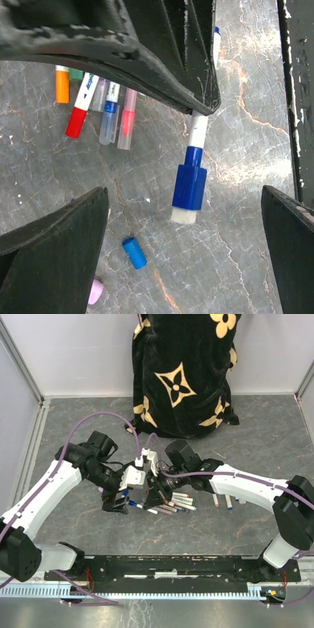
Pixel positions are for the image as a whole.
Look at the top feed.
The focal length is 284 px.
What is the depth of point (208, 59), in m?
0.139
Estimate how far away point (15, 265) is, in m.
0.068
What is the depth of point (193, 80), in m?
0.130
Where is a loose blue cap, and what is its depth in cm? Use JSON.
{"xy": [135, 252], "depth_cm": 29.2}
